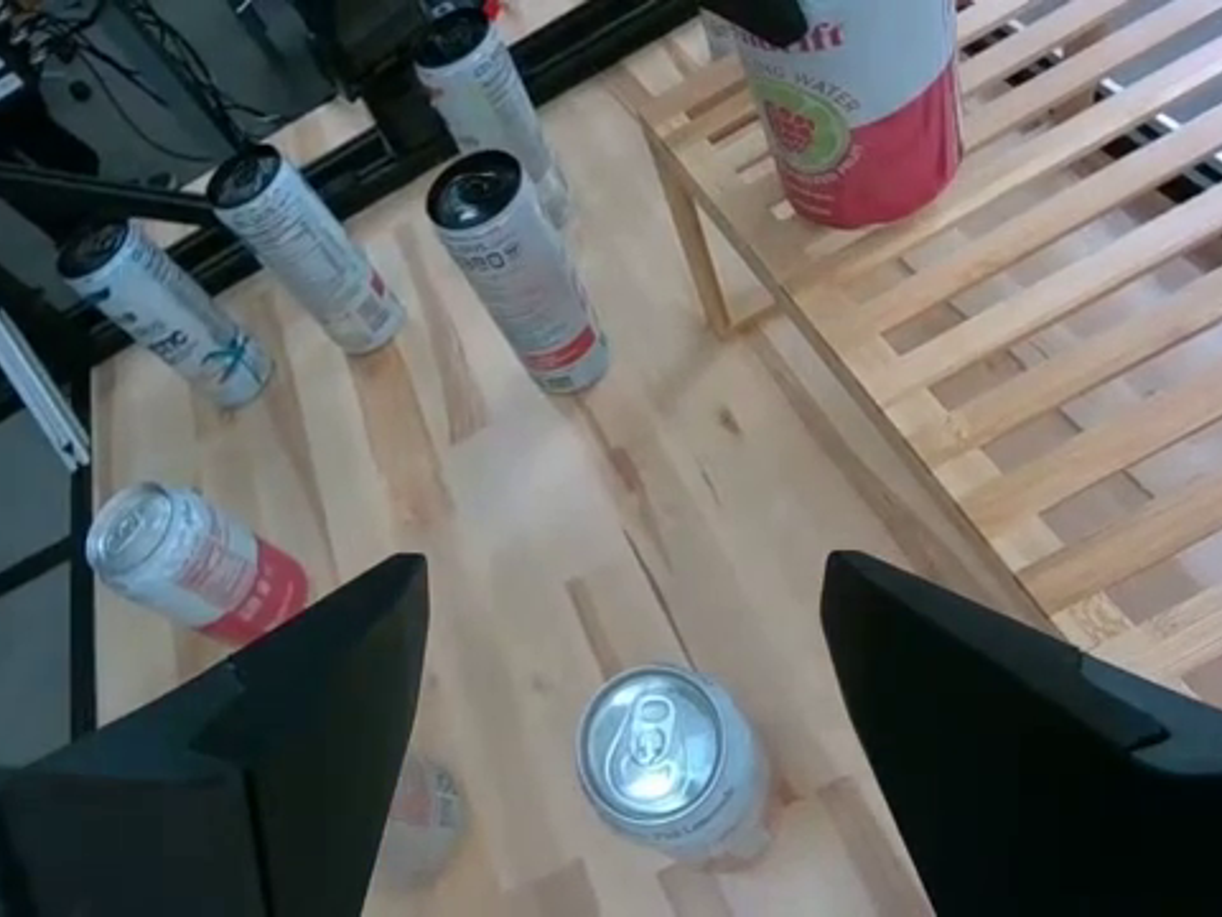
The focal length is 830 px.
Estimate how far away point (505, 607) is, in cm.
47.5
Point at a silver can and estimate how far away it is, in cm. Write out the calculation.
Location: (668, 752)
Edges: (674, 668), (674, 857)
Size in pixels = 857 − 668 = 189 px
Physical size ≈ 6.4 cm
Depth = focal length × physical size ÷ size in pixels = 830 × 6.4 ÷ 189 = 28.1 cm
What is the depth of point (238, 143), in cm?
174.2
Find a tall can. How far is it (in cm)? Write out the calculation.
Location: (120, 271)
Edges: (78, 234), (255, 394)
Size in pixels = √((255 − 78)² + (394 − 234)²) = 239 px
Physical size ≈ 15.8 cm
Depth = focal length × physical size ÷ size in pixels = 830 × 15.8 ÷ 239 = 54.9 cm
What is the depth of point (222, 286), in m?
0.724
